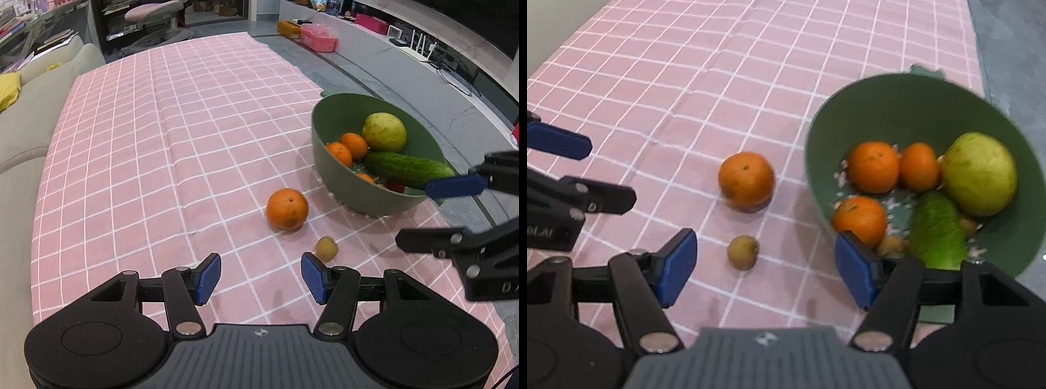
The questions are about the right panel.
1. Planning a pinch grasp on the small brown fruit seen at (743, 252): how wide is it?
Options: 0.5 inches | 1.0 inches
1.0 inches
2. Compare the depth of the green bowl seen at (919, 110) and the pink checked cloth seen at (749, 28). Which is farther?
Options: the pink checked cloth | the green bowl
the pink checked cloth
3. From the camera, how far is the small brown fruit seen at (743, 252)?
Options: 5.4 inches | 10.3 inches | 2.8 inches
10.3 inches
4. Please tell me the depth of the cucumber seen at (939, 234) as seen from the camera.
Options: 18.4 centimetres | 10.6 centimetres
18.4 centimetres
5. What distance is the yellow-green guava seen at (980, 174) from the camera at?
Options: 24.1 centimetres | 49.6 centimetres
24.1 centimetres
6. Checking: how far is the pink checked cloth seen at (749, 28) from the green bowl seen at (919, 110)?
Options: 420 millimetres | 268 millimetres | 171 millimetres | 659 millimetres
268 millimetres
